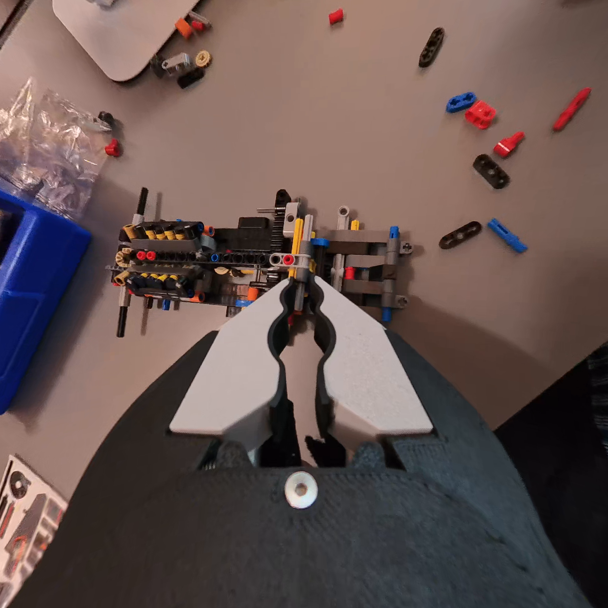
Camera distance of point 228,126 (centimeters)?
21.0

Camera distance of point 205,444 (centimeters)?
6.0

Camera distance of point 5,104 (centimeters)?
28.3

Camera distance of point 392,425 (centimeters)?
6.4

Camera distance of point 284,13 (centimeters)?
20.5

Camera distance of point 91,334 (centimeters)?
22.6

